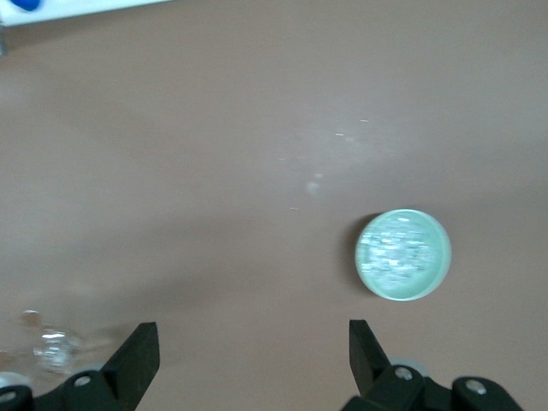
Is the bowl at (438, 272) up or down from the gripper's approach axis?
down
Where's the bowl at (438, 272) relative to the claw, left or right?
right
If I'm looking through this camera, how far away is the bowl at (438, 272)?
around 19.4 inches
